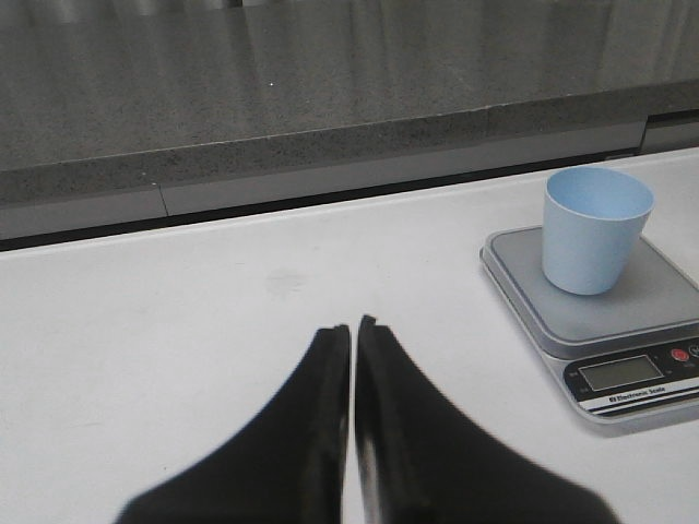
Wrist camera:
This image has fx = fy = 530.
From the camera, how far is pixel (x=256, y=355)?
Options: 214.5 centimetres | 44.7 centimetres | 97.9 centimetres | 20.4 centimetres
44.7 centimetres
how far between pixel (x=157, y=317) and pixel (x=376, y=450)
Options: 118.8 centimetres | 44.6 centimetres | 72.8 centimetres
44.6 centimetres
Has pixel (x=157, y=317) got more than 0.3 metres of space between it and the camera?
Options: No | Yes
Yes
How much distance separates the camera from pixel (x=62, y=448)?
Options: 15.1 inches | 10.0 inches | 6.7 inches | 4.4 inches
15.1 inches
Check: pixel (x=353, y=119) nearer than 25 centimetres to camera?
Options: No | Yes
No
